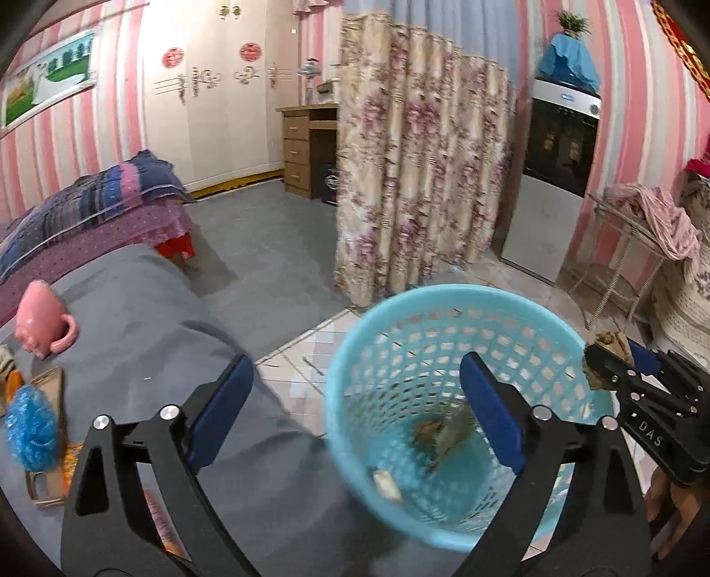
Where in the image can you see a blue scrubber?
[31,428]

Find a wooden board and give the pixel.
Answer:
(45, 391)

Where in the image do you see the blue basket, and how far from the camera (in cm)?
[444, 306], 27.9 cm

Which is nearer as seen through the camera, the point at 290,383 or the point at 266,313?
the point at 290,383

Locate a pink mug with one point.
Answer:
(42, 326)

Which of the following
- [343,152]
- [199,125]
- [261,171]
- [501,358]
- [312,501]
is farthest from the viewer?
[261,171]

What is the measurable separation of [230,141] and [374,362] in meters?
2.62

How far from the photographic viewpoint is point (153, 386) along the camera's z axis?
165mm

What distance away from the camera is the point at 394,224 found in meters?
0.87

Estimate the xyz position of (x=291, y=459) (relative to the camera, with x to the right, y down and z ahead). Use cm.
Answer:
(-4.0, 11.0, 14.2)

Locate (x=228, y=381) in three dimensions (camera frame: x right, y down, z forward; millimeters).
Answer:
(-46, 36, 87)

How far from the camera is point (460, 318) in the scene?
287 mm

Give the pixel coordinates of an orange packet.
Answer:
[71, 462]

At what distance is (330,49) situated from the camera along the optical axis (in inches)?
72.82

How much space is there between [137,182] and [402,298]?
45.84 inches

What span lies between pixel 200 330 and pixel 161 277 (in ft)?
0.43

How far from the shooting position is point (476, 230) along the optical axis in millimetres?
1108

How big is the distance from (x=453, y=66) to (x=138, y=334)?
3.347ft

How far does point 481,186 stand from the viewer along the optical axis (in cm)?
99.2

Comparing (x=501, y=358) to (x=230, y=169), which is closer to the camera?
(x=501, y=358)

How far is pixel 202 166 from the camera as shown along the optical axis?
6.760 feet

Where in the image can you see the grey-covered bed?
(147, 337)

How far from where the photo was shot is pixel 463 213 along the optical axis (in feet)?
3.42
